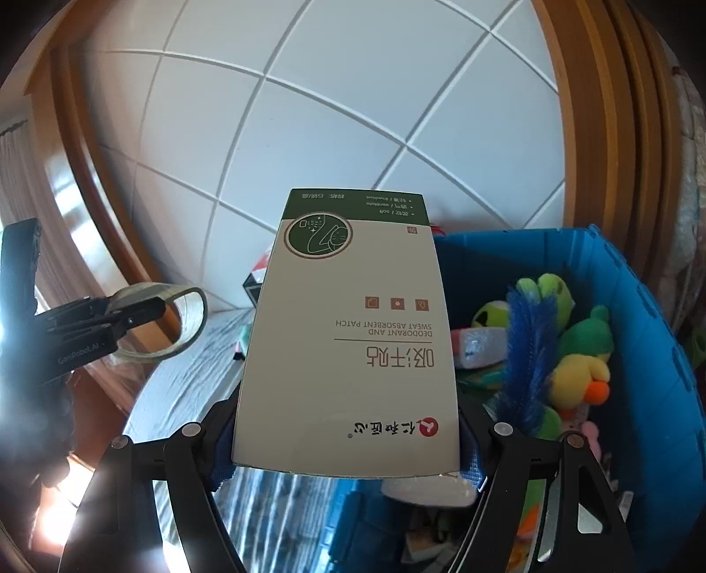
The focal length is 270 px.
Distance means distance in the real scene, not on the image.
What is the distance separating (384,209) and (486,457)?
0.384 feet

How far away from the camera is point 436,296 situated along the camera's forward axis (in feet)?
0.338

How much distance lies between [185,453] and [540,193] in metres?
0.872

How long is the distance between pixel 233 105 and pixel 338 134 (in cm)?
32.4

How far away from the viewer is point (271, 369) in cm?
8.7

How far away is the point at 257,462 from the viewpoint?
0.070 metres

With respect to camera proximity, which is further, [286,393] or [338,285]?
[338,285]

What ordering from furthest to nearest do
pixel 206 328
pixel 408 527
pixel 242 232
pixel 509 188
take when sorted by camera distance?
pixel 206 328 → pixel 242 232 → pixel 509 188 → pixel 408 527

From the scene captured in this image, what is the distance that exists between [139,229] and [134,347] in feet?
3.009

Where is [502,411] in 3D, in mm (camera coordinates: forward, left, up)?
(239, -165, -118)

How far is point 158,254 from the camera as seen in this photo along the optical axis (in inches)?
37.53

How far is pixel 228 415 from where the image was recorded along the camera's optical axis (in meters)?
0.078

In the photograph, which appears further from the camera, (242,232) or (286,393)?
(242,232)

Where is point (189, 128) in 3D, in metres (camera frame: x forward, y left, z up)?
(0.612, 0.490, 0.535)

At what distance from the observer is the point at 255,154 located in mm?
663

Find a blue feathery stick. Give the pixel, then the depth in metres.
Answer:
[525, 353], 0.237 metres

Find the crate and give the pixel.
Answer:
(640, 309)

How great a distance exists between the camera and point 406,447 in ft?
0.243

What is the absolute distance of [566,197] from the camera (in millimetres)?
513
